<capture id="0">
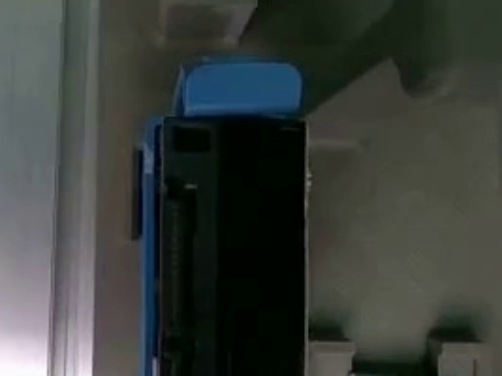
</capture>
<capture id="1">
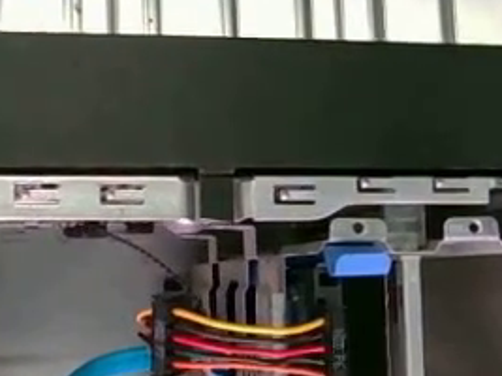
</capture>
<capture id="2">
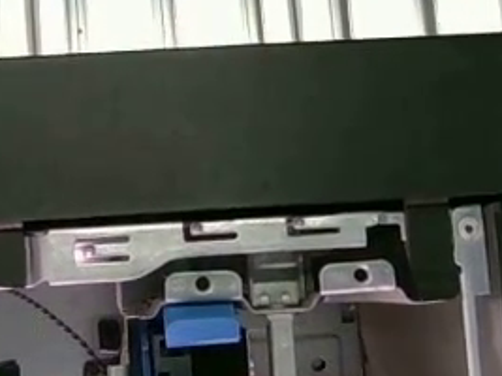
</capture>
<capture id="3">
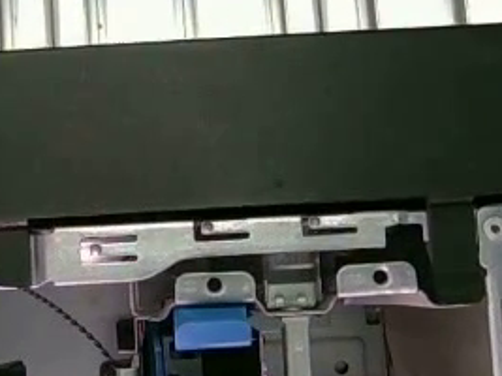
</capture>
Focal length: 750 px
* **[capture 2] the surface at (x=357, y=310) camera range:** 13.0 inches
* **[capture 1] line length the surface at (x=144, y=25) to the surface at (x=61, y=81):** 7.9 inches
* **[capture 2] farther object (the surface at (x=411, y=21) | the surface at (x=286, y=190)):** the surface at (x=411, y=21)
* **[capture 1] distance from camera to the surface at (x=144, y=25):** 14.9 inches
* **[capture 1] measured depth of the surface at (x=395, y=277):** 9.0 inches
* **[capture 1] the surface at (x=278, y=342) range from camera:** 8.3 inches
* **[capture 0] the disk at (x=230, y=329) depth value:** 4.4 inches
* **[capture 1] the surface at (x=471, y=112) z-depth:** 8.5 inches
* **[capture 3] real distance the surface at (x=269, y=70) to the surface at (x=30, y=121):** 1.9 inches
